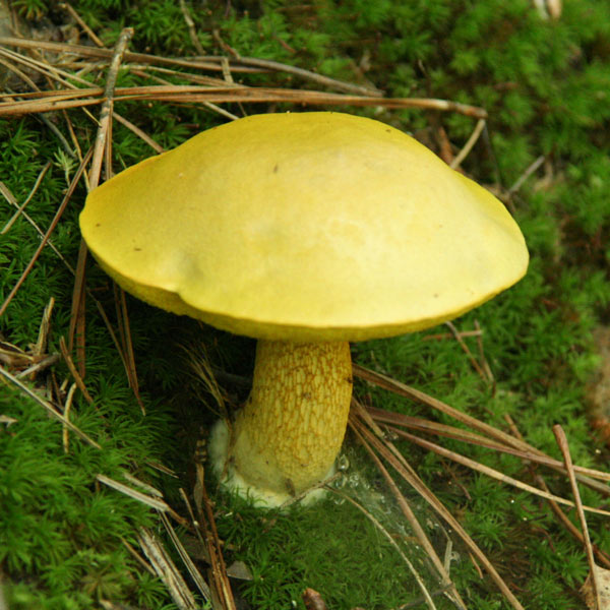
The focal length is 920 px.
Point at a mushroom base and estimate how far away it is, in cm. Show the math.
Location: (288, 420)
Endpoints: (251, 493), (328, 343)
Size in the image = √((328 - 251)² + (493 - 343)²) = 169 px
Actual size ≈ 3.5 cm
Depth = focal length · actual size / size in the image = 920 · 3.5 / 169 = 19.1 cm
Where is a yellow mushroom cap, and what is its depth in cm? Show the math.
Location: (303, 231)
Endpoints: (80, 219), (523, 243)
Size in the image = √((523 - 80)² + (243 - 219)²) = 444 px
Actual size ≈ 7.8 cm
Depth = focal length · actual size / size in the image = 920 · 7.8 / 444 = 16.2 cm
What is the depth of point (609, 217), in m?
0.25
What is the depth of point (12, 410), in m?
0.17
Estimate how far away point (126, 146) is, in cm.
20.8
